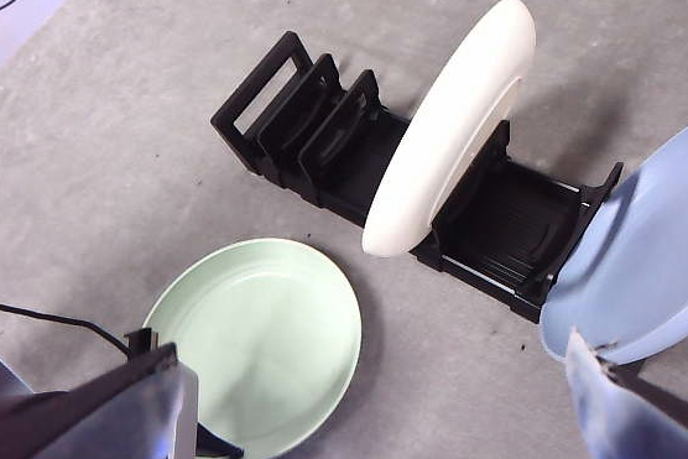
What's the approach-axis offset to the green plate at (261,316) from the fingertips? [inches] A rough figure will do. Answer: 12
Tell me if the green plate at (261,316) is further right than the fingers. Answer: no
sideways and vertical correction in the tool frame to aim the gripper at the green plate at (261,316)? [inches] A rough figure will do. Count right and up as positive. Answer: -4, -6
